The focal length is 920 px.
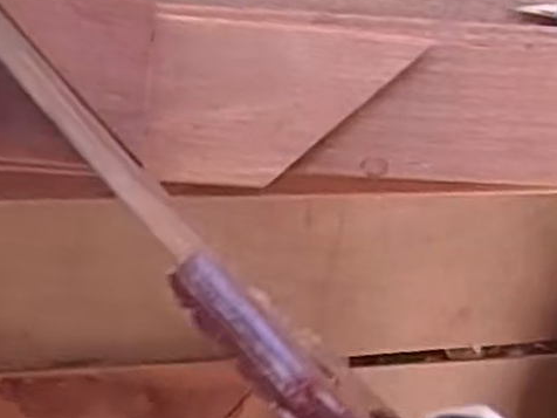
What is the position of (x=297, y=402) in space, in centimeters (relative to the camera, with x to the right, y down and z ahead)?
(0.6, 5.7, 27.3)

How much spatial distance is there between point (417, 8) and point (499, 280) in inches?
22.55

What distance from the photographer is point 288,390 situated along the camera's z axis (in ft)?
0.894

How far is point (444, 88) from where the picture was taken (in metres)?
0.377

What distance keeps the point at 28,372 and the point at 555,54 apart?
713 mm

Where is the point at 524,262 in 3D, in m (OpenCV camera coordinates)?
(0.247, 0.054, 0.898)

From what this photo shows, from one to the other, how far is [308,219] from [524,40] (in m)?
0.543

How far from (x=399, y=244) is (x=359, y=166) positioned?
541 mm

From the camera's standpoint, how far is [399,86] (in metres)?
0.376

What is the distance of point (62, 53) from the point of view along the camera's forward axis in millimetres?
357

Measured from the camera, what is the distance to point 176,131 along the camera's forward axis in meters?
0.371

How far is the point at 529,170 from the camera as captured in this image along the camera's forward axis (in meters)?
0.382

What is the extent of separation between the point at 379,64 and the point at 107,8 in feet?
0.346

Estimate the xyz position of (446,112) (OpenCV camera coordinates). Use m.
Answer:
(0.070, -0.040, 0.379)

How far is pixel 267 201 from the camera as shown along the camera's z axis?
882mm

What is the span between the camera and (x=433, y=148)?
1.251 feet

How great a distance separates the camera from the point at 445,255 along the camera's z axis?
0.911 metres
